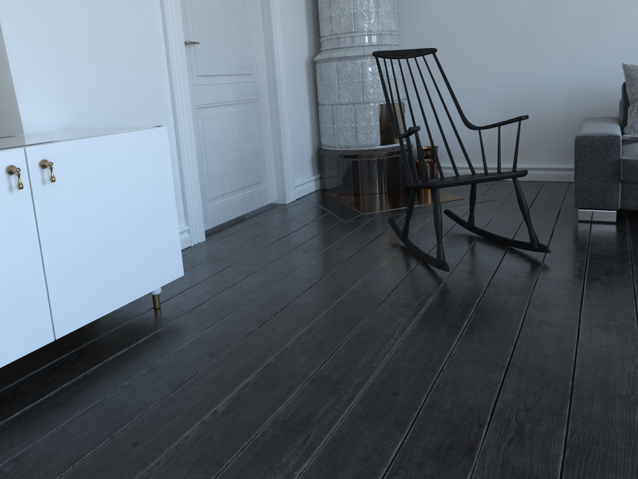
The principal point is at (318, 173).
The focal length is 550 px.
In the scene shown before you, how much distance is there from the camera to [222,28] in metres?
3.42

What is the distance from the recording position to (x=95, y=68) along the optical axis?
2.52 metres

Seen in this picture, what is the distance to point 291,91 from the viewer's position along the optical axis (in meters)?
4.07

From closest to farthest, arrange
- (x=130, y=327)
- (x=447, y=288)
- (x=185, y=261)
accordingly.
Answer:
(x=130, y=327) < (x=447, y=288) < (x=185, y=261)

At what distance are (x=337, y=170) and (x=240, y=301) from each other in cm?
206

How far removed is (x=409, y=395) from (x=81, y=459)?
0.85 metres

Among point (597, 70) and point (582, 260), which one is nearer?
point (582, 260)

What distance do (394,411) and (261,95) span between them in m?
2.72

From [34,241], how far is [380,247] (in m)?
1.67

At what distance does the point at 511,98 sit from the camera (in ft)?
13.7

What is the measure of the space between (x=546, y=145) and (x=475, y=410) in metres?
3.10

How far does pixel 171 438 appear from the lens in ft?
4.56

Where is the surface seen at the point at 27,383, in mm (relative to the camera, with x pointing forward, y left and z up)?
(1712, 909, -652)

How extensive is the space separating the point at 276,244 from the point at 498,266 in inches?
46.2

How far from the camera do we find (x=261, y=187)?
3.85m

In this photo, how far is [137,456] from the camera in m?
1.33

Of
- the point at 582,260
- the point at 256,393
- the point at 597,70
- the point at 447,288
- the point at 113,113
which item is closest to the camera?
the point at 256,393

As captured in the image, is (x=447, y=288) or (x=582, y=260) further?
(x=582, y=260)

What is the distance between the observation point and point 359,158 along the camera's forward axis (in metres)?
4.08

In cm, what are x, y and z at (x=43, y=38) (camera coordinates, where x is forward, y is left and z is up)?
(228, 115, 56)

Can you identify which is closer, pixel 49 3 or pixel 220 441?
pixel 220 441

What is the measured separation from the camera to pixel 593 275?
2.25 metres

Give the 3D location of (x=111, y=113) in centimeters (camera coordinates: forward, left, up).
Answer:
(260, 99, 29)
